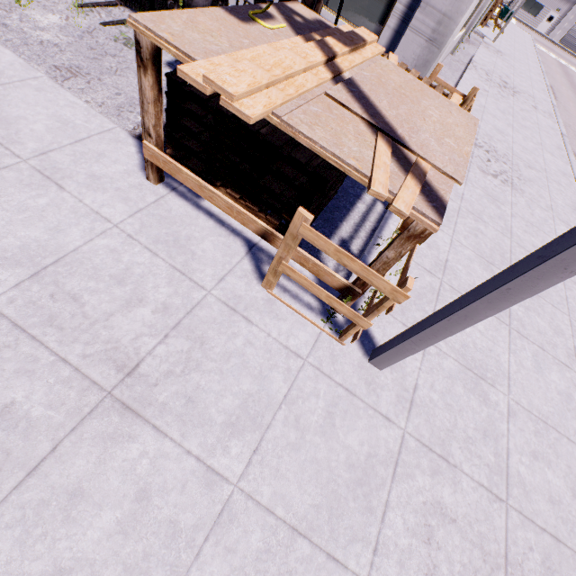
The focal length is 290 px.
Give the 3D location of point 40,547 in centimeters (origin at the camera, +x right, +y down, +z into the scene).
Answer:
(-153, 161, 178)

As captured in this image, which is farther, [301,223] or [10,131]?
[10,131]

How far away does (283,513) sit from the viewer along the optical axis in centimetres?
228

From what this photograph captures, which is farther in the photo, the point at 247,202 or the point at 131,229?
the point at 247,202

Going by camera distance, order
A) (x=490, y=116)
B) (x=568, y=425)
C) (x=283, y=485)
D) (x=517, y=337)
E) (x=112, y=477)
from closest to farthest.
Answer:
(x=112, y=477) → (x=283, y=485) → (x=568, y=425) → (x=517, y=337) → (x=490, y=116)

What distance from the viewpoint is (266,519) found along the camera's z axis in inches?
87.4

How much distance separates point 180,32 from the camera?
2.43 m

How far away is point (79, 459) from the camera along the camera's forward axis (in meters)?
2.05

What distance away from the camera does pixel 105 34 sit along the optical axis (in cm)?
522

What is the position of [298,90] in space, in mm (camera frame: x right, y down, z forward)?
(91, -1728, 2520)

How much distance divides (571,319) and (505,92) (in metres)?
13.7

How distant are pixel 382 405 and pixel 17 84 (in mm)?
5943

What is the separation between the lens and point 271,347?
9.74 feet

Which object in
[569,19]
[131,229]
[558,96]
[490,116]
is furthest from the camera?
[569,19]

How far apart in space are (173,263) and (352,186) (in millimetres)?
3631

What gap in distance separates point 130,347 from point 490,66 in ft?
71.9

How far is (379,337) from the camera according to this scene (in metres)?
3.50

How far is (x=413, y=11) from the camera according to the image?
6246 mm

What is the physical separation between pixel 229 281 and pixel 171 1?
21.5ft

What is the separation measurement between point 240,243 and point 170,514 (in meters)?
2.64

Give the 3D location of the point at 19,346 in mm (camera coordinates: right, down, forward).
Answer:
(-2123, 459, 2275)

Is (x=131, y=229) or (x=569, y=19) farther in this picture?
(x=569, y=19)

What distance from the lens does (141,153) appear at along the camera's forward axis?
3787mm
